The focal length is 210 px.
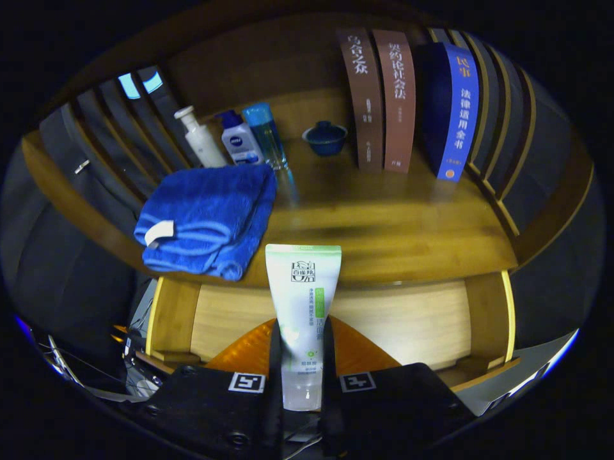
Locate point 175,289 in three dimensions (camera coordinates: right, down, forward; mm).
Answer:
(-228, 116, 298)

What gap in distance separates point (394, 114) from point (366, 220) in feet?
0.552

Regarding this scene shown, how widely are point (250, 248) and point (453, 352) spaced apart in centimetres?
34.2

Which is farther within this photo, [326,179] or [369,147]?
[326,179]

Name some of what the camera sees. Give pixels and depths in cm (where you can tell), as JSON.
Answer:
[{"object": "countertop", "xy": [402, 223], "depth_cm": 24.4}, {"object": "open drawer", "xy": [402, 319], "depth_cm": 25.6}, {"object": "folded blue towel", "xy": [207, 217], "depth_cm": 22.3}, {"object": "small blue bowl", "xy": [325, 137], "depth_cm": 32.4}, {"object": "white-and-green tube", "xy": [303, 306]}]

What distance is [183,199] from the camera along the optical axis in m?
0.255

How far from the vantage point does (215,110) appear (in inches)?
14.04

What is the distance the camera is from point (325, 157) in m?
0.357

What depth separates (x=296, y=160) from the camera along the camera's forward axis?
1.223ft

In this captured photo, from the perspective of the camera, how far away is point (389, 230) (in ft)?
0.797

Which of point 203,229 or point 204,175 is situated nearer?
point 203,229

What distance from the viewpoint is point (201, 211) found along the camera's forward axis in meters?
0.232

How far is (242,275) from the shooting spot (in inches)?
8.58

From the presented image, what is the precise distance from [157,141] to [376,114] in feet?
1.280

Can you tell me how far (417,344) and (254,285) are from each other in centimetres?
24.7

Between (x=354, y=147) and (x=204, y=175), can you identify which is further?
(x=354, y=147)

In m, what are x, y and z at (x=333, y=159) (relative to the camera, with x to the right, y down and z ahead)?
(0.047, -0.144, 0.350)

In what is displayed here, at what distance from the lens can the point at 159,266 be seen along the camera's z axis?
9.72 inches
